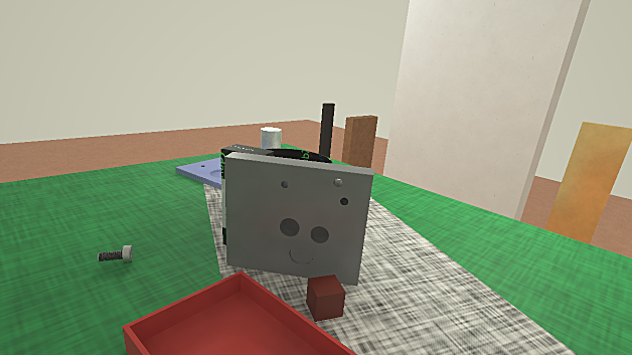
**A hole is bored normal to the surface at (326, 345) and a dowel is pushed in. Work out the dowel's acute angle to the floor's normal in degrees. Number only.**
90

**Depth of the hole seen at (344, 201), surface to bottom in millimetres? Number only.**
14

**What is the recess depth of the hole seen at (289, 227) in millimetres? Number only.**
14

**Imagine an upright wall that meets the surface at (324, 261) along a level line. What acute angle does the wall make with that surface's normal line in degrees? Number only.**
90

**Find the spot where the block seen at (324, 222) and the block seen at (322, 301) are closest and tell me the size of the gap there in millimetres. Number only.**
25

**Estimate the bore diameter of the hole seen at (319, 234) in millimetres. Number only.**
19

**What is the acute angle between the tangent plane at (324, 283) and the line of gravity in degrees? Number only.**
90

